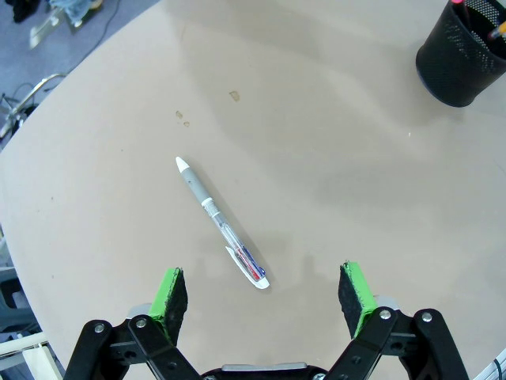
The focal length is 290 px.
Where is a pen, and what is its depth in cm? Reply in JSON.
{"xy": [239, 253], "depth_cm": 24.0}
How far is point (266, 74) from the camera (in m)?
0.261
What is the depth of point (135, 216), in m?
0.264
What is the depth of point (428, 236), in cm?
22.3
